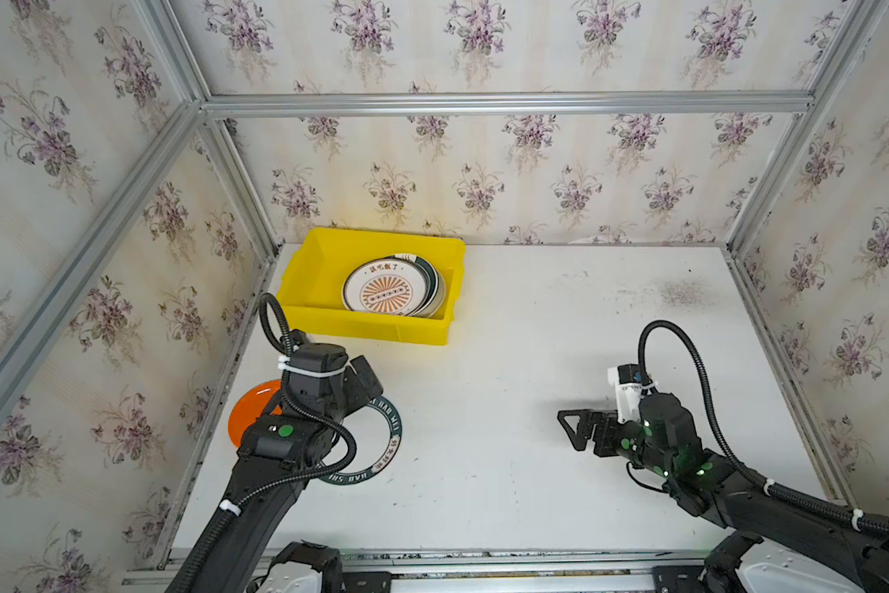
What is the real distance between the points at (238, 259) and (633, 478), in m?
0.959
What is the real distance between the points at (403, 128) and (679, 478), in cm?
86.2
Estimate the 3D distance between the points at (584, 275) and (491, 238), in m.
0.257
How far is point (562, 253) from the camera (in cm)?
124.5
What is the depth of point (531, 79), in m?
0.999
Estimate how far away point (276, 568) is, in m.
0.620
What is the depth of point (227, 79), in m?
0.995
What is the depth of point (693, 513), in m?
0.635
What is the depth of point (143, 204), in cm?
76.8
